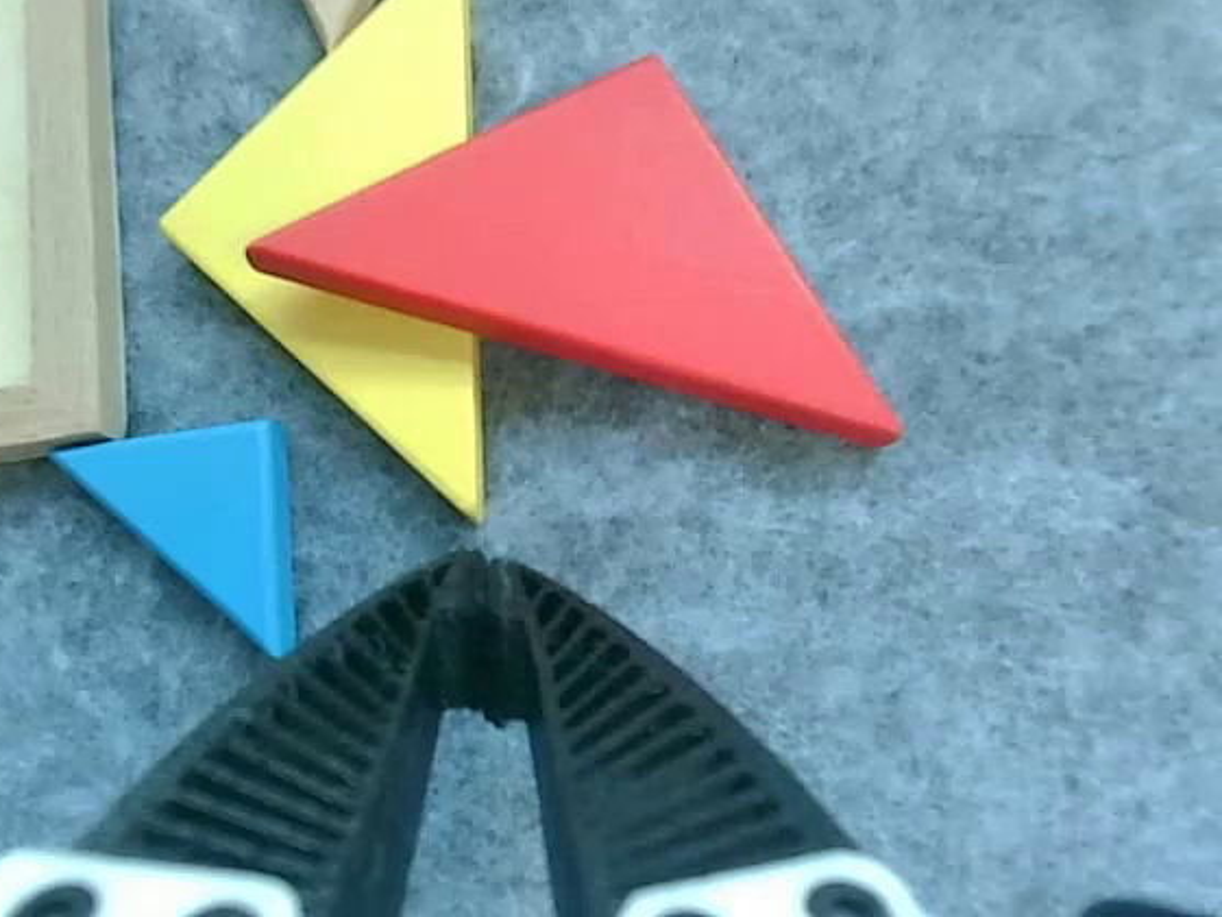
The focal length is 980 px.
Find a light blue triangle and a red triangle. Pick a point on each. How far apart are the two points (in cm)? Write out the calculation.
Light blue triangle: pixel (203, 493), depth: about 13.8 cm
Red triangle: pixel (591, 231), depth: about 13.5 cm
Gap in the image plane: about 6.5 cm
Depth gap = 13.8 - 13.5 = 0.3 cm
Total distance = sqrt(gap in the image plane^2 + depth gap^2) = sqrt(6.5^2 + 0.3^2) = 6.5 cm
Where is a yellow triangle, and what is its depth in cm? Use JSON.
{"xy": [382, 105], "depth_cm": 15.0}
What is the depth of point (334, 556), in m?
0.144
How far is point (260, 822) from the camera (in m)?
0.081
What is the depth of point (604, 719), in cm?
9.5
